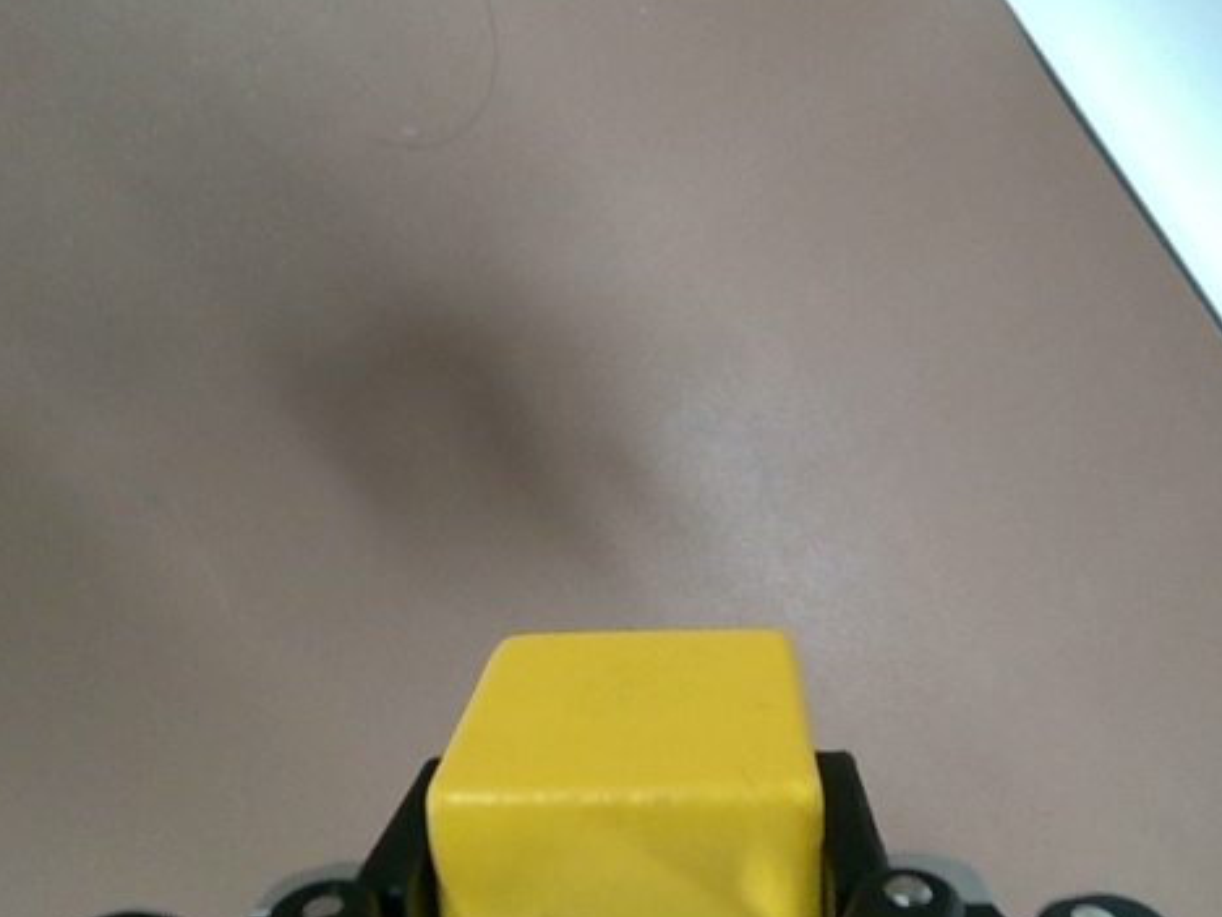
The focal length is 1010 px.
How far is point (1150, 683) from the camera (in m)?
0.354
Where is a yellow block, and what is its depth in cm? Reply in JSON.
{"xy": [627, 790], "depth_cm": 12.6}
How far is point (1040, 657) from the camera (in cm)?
34.9
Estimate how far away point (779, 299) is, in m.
0.332
